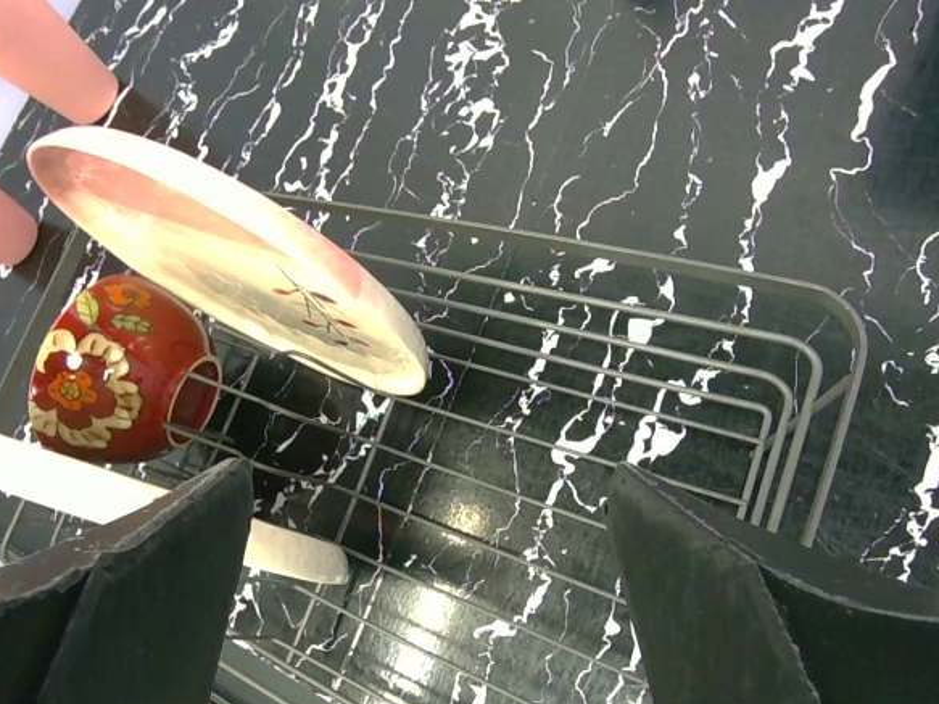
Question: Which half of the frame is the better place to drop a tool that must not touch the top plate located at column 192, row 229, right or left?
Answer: right

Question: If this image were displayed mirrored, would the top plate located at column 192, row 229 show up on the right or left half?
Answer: right

